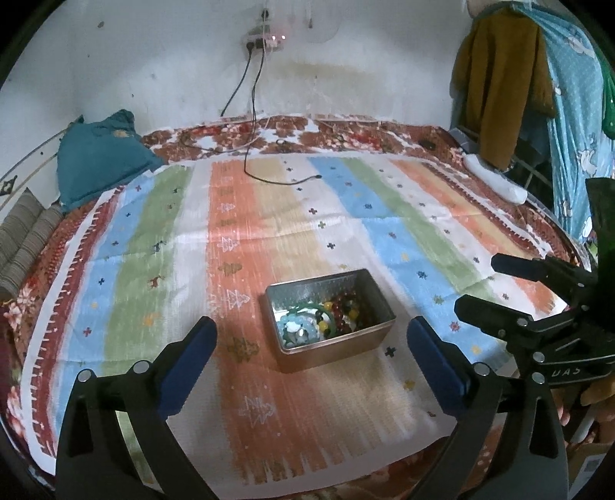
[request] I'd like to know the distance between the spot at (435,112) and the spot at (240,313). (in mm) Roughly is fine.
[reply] about 1488 mm
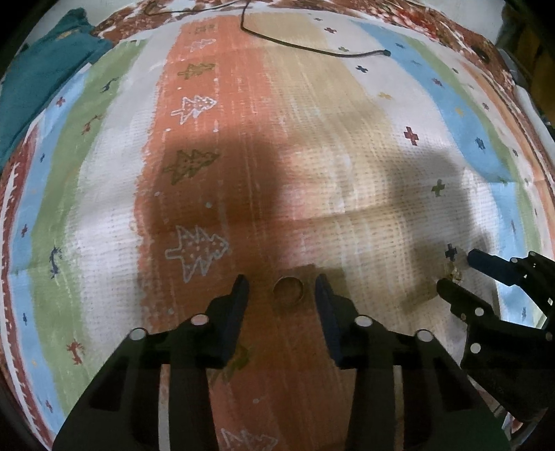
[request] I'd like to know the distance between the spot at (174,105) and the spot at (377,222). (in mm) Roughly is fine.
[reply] about 196 mm
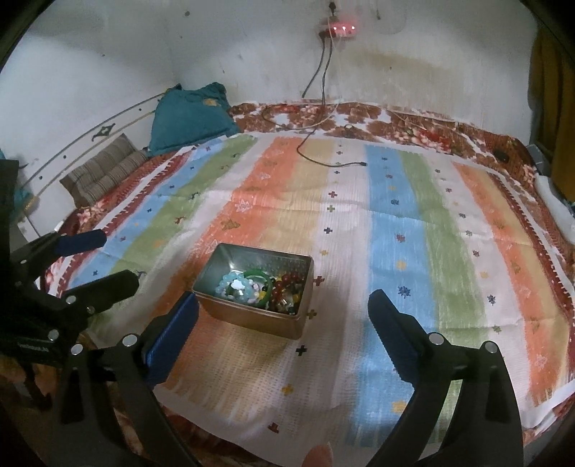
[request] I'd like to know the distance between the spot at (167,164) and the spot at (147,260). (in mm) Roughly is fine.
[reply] about 476 mm
